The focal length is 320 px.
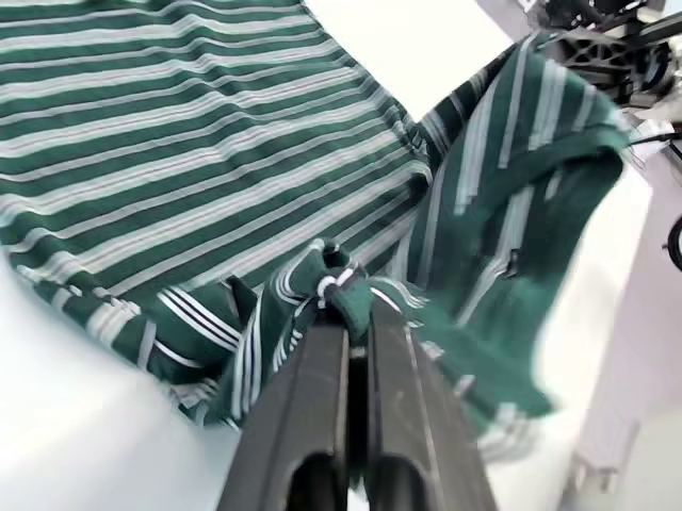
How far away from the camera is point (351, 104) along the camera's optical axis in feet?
1.013

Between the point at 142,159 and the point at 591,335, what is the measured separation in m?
0.407

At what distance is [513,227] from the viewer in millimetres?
185

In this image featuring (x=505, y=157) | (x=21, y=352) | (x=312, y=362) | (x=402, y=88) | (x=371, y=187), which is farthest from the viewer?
(x=402, y=88)

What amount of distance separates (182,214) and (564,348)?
32.6cm

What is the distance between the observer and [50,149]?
0.174 m

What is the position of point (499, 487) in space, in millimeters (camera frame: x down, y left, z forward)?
(136, -97, 208)

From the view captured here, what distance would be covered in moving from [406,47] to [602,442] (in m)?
0.466

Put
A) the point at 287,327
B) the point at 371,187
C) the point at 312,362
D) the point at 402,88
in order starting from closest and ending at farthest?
the point at 312,362
the point at 287,327
the point at 371,187
the point at 402,88

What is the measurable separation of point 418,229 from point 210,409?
15.4 centimetres

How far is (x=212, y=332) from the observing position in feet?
0.526

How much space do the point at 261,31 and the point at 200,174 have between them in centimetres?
18.4

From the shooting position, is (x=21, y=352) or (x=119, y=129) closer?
(x=21, y=352)

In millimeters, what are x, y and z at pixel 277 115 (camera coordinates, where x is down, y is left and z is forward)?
(-130, 57, 259)

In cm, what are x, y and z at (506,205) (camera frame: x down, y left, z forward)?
(-4.1, -9.1, 18.5)

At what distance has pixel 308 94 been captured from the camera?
0.289m

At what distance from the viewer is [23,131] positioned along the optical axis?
17.2 cm

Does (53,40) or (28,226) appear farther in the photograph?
(53,40)

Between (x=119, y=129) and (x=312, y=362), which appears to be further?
(x=119, y=129)

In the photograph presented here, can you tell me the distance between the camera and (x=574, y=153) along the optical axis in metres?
0.167

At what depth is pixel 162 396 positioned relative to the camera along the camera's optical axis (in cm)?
15.1

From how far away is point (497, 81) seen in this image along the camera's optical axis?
0.191m

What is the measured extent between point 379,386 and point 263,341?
0.061m
